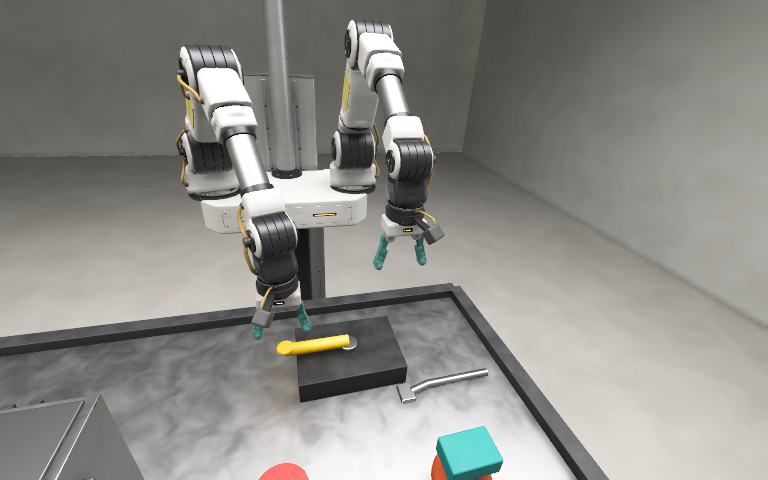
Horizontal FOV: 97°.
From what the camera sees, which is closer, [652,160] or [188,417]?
[188,417]

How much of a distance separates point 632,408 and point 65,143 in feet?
19.577

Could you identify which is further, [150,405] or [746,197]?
[746,197]

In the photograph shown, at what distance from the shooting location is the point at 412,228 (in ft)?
1.960

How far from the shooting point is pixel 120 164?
406.7 cm

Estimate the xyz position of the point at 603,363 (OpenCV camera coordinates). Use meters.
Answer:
(1.132, 0.637, 1.759)

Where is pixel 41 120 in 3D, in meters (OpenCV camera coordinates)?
(-4.008, -1.398, 3.990)

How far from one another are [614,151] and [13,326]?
4.255 metres

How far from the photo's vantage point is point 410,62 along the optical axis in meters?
4.761

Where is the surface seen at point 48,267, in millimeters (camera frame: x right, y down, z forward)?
(-2167, 178, 2203)

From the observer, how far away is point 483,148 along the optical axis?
490.0cm

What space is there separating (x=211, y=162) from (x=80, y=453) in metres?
0.613

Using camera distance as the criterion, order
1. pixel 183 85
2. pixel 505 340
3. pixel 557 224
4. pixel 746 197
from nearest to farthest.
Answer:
pixel 183 85
pixel 505 340
pixel 746 197
pixel 557 224

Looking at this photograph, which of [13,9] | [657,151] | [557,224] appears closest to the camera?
[657,151]

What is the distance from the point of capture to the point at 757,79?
203.7 cm

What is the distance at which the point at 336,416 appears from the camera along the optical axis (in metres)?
0.652

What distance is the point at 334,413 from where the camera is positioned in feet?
2.155

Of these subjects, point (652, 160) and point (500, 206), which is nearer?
point (652, 160)

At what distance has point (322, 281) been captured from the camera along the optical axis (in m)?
1.290

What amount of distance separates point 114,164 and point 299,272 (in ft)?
13.653

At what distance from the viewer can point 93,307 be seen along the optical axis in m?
1.903

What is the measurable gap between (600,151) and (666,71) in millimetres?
735

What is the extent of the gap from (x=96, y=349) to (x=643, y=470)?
71.98 inches
